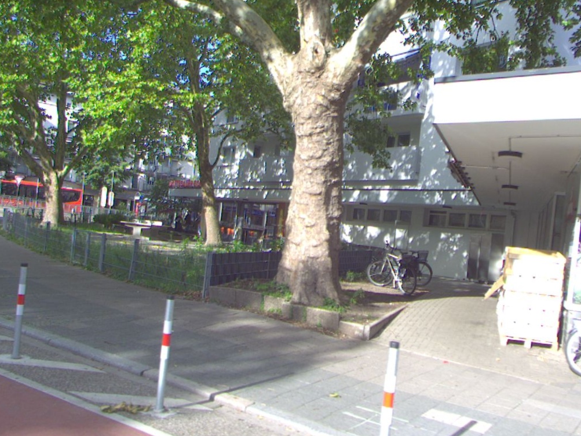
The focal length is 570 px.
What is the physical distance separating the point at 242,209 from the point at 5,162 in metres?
44.6

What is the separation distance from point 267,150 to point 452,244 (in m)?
17.2

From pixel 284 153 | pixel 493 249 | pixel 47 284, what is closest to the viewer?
pixel 47 284

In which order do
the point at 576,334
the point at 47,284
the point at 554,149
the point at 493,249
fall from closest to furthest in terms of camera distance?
the point at 576,334 < the point at 554,149 < the point at 47,284 < the point at 493,249

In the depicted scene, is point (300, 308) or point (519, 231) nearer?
point (300, 308)

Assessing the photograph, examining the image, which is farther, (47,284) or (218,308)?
(47,284)

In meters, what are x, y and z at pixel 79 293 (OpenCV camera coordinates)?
(-3.64, 1.26, 10.03)

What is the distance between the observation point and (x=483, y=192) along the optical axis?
15229 mm

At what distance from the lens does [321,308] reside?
882 centimetres

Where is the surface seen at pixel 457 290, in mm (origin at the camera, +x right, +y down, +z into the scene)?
(4811, 2000, 16178)

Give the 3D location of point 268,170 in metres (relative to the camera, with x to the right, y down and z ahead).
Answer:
(-1.25, -2.68, 33.85)

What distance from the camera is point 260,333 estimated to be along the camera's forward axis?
7.83m

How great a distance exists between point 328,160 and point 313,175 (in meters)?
0.33

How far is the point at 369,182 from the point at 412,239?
3.99 m

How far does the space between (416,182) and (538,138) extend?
17.3m

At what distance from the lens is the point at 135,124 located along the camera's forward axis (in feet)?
65.0

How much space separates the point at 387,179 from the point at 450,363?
1874cm

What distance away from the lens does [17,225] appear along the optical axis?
19.8 meters

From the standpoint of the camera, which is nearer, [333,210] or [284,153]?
[333,210]

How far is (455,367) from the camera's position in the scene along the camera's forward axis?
7105mm

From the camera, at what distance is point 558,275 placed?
8074 mm

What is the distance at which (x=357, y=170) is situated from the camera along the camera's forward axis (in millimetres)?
27232

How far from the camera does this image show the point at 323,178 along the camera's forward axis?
8.99 meters
